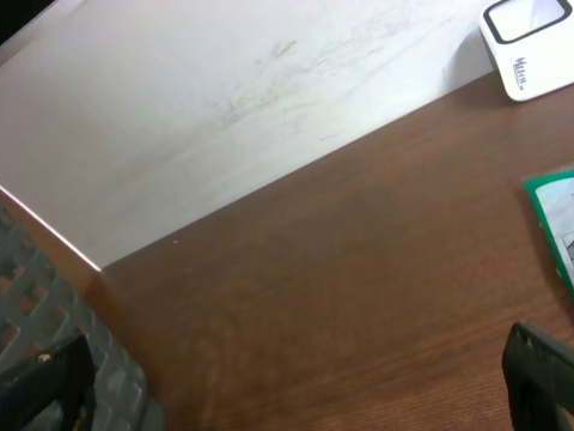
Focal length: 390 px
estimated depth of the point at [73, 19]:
21 inches
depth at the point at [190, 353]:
16 inches
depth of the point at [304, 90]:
22 inches
